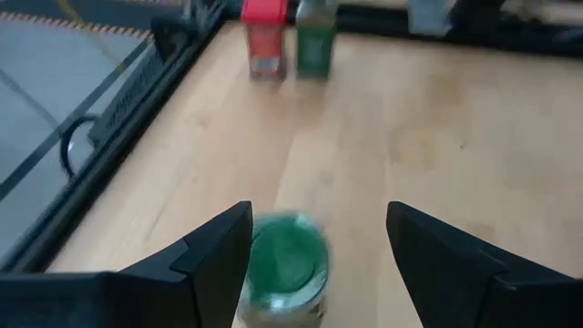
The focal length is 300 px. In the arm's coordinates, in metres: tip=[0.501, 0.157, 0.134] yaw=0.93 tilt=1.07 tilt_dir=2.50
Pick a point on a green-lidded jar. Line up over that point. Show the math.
Green-lidded jar: pixel (284, 272)
Going straight down, the gripper lands at: (318, 246)
Error right in the image ≈ -0.015 m
Error up in the image ≈ -0.012 m
Image right, in the arm's axes = (cos(yaw), sin(yaw)) = (cos(0.93), sin(0.93)) = (0.598, 0.802)
Image up, in the arm's axes = (-sin(yaw), cos(yaw)) = (-0.802, 0.598)
Move = error right × image right + error up × image up = -0.015 × (0.598, 0.802) + (-0.012) × (-0.802, 0.598) = (0.001, -0.019) m
New position = tip + move = (0.501, 0.157) + (0.001, -0.019) = (0.502, 0.138) m
Distance to move = √(0.001² + (-0.019)²) = 0.019 m
Lined up to begin with (within 0.02 m)? 0.019 < 0.02, so yes
